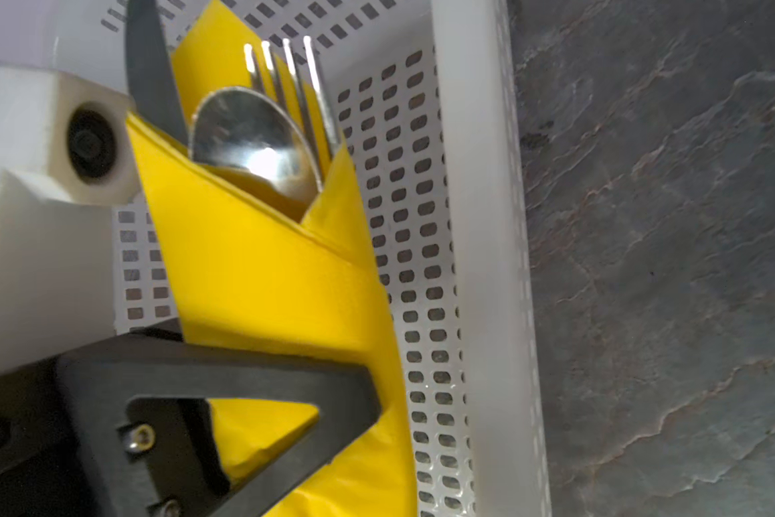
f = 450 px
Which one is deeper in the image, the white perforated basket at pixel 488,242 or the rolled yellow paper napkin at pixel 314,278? the rolled yellow paper napkin
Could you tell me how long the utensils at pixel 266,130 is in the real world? 3.0 centimeters
